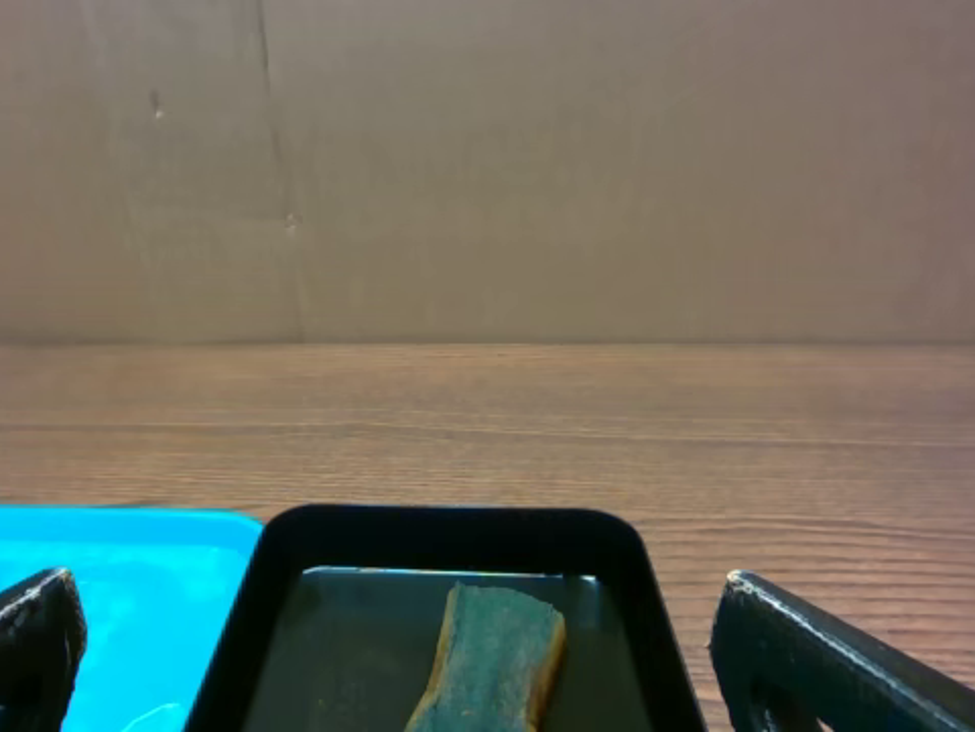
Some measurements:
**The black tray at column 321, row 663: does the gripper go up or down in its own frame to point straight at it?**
Down

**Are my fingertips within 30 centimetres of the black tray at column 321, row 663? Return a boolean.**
True

